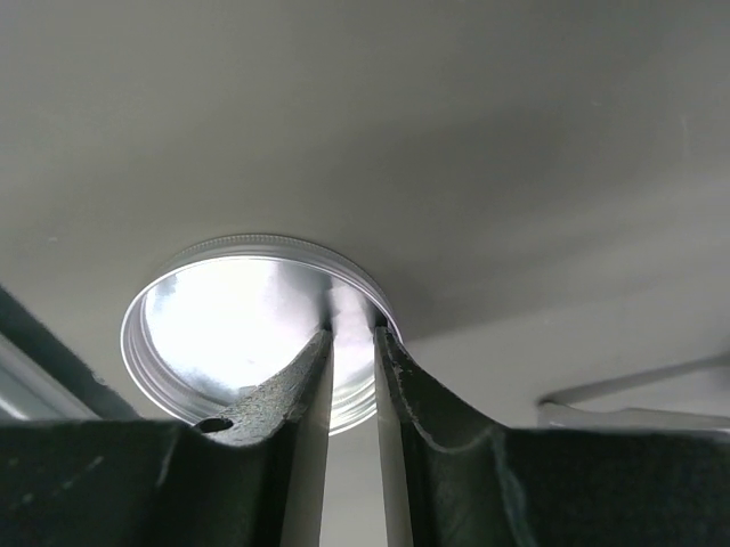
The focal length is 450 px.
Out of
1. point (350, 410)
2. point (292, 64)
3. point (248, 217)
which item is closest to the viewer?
point (292, 64)

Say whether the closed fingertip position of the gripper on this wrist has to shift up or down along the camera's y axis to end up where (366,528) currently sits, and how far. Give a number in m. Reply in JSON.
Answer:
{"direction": "down", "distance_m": 0.117}

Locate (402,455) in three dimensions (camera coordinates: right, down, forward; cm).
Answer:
(0.6, 2.7, 6.7)

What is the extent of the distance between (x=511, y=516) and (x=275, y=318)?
118mm

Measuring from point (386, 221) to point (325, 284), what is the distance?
0.027 meters

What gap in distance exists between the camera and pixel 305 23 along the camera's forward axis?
9.1cm

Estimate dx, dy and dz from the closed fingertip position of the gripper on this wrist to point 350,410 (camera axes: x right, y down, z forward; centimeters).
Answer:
(-0.2, 3.1, 2.3)

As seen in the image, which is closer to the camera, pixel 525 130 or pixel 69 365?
pixel 525 130

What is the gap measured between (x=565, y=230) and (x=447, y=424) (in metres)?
0.075

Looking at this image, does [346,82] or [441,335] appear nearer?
[346,82]

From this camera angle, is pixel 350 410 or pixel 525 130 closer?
pixel 525 130

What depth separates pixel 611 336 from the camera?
6.01 inches

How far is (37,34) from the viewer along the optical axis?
91 mm

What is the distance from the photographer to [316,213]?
11.9 cm

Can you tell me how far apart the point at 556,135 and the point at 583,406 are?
118 millimetres

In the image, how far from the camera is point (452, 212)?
0.120 metres

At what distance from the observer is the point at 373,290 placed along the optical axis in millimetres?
135

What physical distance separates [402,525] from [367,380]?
0.313 feet

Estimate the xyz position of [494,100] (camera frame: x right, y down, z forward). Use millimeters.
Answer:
(30, -41, 102)

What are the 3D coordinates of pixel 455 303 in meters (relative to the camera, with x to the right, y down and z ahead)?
(0.029, 0.008, 0.141)

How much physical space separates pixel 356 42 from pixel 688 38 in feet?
0.233

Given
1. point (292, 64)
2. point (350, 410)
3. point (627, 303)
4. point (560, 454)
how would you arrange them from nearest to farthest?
point (560, 454) → point (292, 64) → point (627, 303) → point (350, 410)

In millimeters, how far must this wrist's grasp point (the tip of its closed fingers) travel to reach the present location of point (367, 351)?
9

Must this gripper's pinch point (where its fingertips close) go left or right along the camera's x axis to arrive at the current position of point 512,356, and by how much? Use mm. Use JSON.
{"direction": "right", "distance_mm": 56}

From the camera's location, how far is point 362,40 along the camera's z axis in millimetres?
93

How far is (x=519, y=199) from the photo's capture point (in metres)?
0.118

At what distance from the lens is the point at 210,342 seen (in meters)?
0.148
